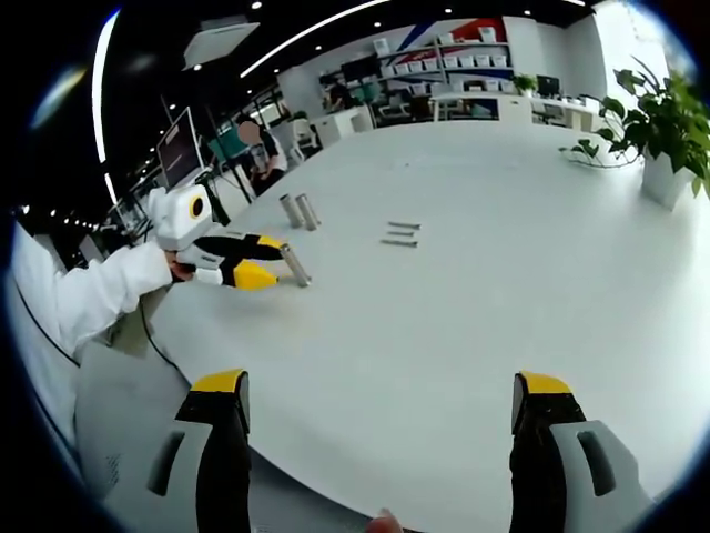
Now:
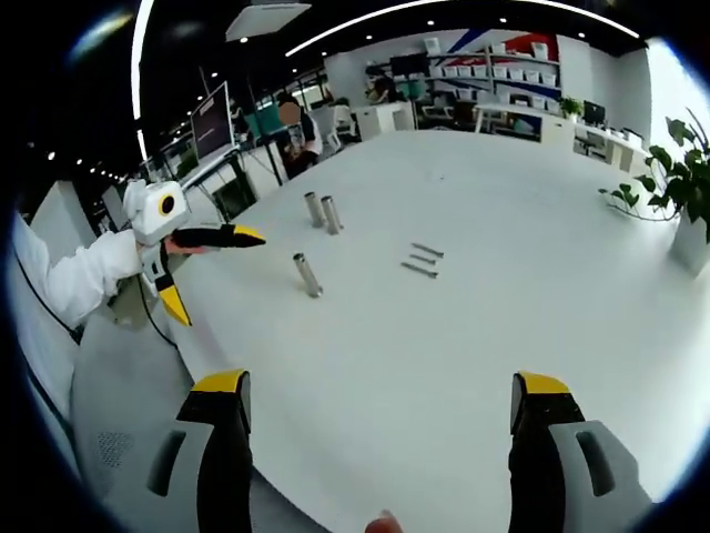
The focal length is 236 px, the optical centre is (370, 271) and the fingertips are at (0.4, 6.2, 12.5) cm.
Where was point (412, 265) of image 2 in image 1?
[391, 240]
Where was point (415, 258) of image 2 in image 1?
[393, 234]
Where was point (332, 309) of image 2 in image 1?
[322, 296]
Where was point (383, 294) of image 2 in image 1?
[369, 271]
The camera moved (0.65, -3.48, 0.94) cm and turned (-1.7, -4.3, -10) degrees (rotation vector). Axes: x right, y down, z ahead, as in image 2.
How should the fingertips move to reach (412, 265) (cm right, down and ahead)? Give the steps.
Match in image 1: (391, 240)
Lens distortion: small
Corrected for the turn = (391, 240) rotated by (1.7, 4.3, 10) degrees = (415, 238)
Parallax in y = 238 - 265 = -27 px
Pixels from centre = 238 - 271 = -33 px
Depth = (focal length · move down - pixels from centre · move ahead) / parallax = (236 · (-3.48) - (-33) · 0.94) / (-27) = (-821.28 - (-31.02)) / (-27) = -790.26 / (-27) = 29.3 cm
Right of the camera = (x - centre x) · depth / focal length = (412 - 370) · 29.3 / 236 = 5.2 cm
Down from the camera = (y - centre y) · depth / focal length = (265 - 271) · 29.3 / 236 = -0.7 cm
Offset = (right, down, depth) - fingertips = (5.2, -0.7, 29.3) - (0.4, 6.2, 12.5) = (4.8, -6.9, 16.8) cm
Would closing now pinch that exact spot? no
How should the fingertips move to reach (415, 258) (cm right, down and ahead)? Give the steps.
Match in image 1: (393, 234)
Lens distortion: small
Corrected for the turn = (393, 234) rotated by (1.7, 4.3, 10) degrees = (418, 233)
Parallax in y = 233 - 258 = -25 px
Pixels from centre = 233 - 271 = -38 px
Depth = (focal length · move down - pixels from centre · move ahead) / parallax = (236 · (-3.48) - (-38) · 0.94) / (-25) = (-821.28 - (-35.72)) / (-25) = -785.56 / (-25) = 31.4 cm
Right of the camera = (x - centre x) · depth / focal length = (415 - 370) · 31.4 / 236 = 6.0 cm
Down from the camera = (y - centre y) · depth / focal length = (258 - 271) · 31.4 / 236 = -1.7 cm
Offset = (right, down, depth) - fingertips = (6.0, -1.7, 31.4) - (0.4, 6.2, 12.5) = (5.6, -7.9, 18.9) cm
Would closing now pinch that exact spot? no
